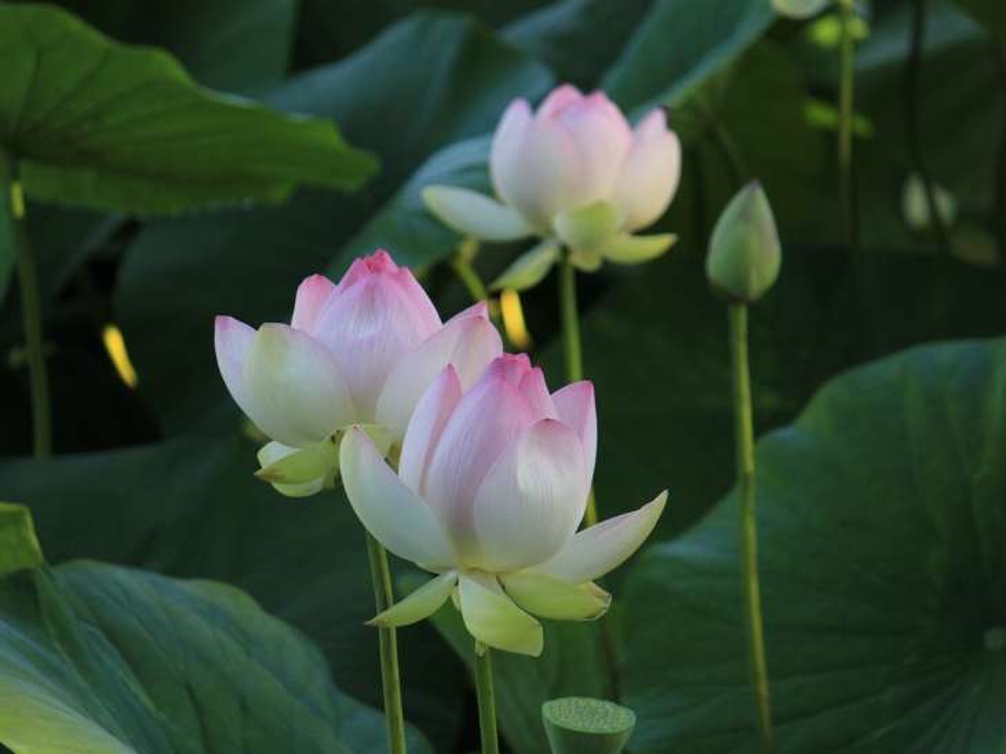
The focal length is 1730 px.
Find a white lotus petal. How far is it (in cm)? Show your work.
Pixel: (532, 498)
Endpoints: (498, 571), (565, 425)
Apparent span = √((565 - 498)² + (571 - 425)²) = 161 px
Real span ≈ 9.0 cm
Depth = focal length × real span / apparent span = 1730 × 9.0 / 161 = 96.7 cm
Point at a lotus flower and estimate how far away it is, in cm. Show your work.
Pixel: (496, 505)
Endpoints: (425, 394), (571, 618)
Apparent span = √((571 - 425)² + (618 - 394)²) = 267 px
Real span ≈ 15.1 cm
Depth = focal length × real span / apparent span = 1730 × 15.1 / 267 = 97.8 cm
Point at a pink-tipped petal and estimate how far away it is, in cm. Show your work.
Pixel: (471, 456)
Endpoints: (447, 534), (499, 375)
Apparent span = √((499 - 447)² + (534 - 375)²) = 167 px
Real span ≈ 9.4 cm
Depth = focal length × real span / apparent span = 1730 × 9.4 / 167 = 97.4 cm
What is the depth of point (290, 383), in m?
1.007
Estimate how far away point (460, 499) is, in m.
0.978
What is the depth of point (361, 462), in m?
0.962
